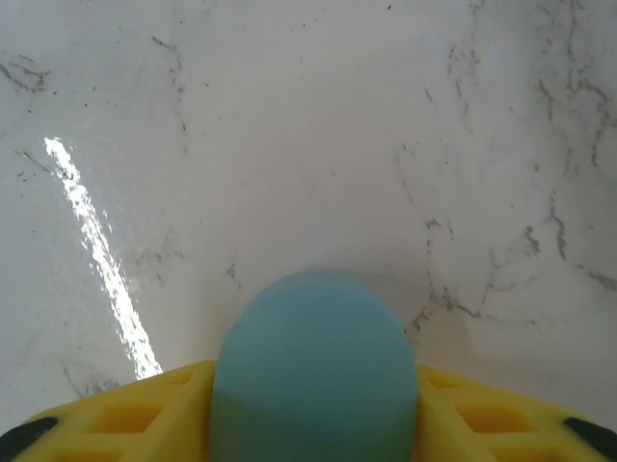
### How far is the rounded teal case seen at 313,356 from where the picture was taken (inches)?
3 inches

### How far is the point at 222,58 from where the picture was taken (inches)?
4 inches

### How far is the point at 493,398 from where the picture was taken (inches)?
3 inches

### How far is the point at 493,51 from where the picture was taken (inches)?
4 inches

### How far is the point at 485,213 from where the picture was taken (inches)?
4 inches

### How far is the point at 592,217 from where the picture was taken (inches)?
4 inches

